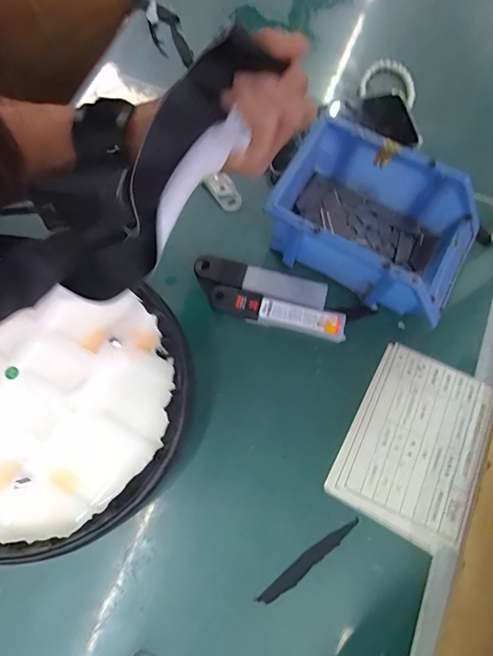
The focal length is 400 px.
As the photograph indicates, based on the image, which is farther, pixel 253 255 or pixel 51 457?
pixel 253 255

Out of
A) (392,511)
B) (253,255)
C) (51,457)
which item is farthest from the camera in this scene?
(253,255)

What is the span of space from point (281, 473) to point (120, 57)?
1.690 ft

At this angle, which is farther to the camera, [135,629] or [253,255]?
[253,255]

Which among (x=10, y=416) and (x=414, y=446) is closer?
(x=10, y=416)

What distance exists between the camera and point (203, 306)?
37.7 centimetres

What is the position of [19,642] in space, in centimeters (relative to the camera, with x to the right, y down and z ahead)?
(-17.2, 23.8, 30.0)

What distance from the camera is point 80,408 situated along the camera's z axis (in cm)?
29.9

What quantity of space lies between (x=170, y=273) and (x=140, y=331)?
91 millimetres

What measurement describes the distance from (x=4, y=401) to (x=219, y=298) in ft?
0.637

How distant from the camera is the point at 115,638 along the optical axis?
0.986 feet

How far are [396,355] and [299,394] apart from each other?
0.320ft

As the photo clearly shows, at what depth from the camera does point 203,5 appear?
0.493 metres

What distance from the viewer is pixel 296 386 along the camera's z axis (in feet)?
1.194

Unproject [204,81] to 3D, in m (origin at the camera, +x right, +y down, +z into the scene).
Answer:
(-0.025, -0.150, 0.240)

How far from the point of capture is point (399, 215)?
15.60 inches

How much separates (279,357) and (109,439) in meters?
0.163

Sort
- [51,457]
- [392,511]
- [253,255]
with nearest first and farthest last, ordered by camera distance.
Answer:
1. [51,457]
2. [392,511]
3. [253,255]

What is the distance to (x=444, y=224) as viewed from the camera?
381 millimetres

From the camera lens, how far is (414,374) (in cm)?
36.8

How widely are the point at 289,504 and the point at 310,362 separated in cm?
12.5

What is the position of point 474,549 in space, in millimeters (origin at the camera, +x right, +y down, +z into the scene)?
(184, 179, 320)

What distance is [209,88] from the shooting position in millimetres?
242
